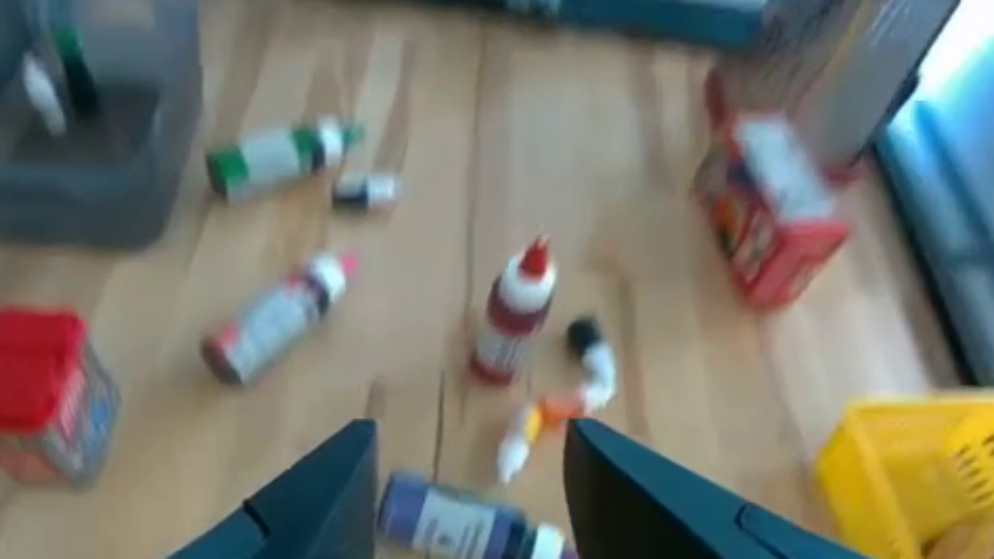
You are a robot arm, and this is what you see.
Query: Based on the wrist camera, what up or down move of the end effector aligns it with the dark purple bottle seen at (467,530)? Tell me briefly.
Result: About 15.7 cm down.
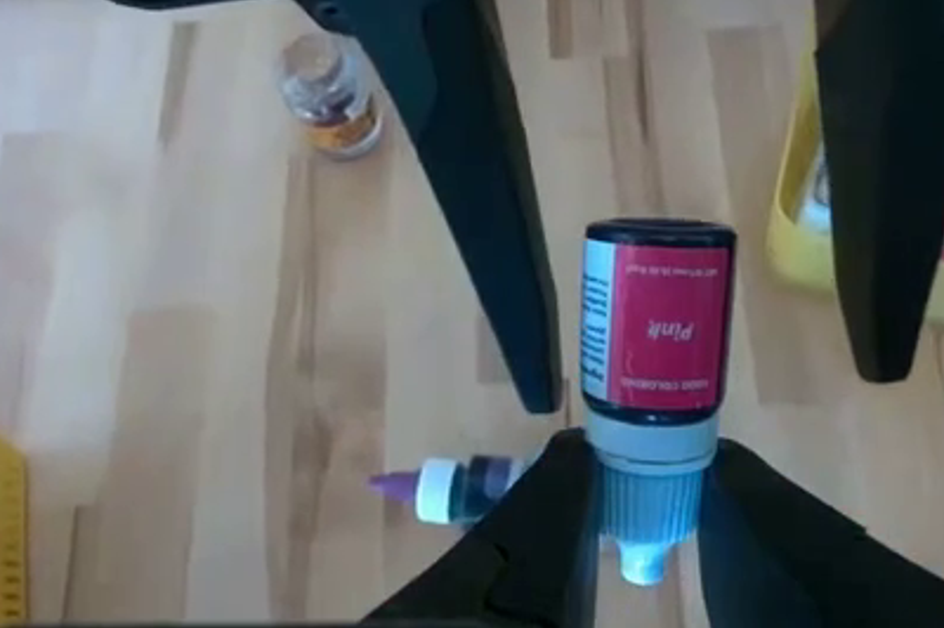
Query: Based on the wrist camera, what up or down move of the end effector aligns it with the small jar seen at (322,90)? Tell me briefly.
Result: About 4.0 cm up.
